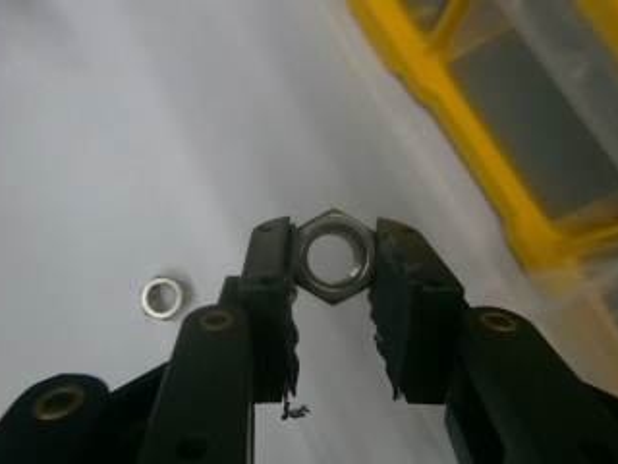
The distance between the lens and the hex nut located at <331, 256> is 0.23 metres.
From the viewpoint of this photo, point <479, 323> is 0.07 metres away.
The real-world distance between the hex nut located at <331, 256> and point <431, 89> is approximately 0.10 metres.
Of point <194, 89> and point <580, 250>, the more distant from the viewpoint is point <194, 89>.
The distance of point <580, 250> from point <387, 161> is about 0.10 metres.
The estimated depth of point <358, 124> from the camera is 0.25 metres.
Seen from the camera, point <431, 89> lies at a depth of 0.23 metres.
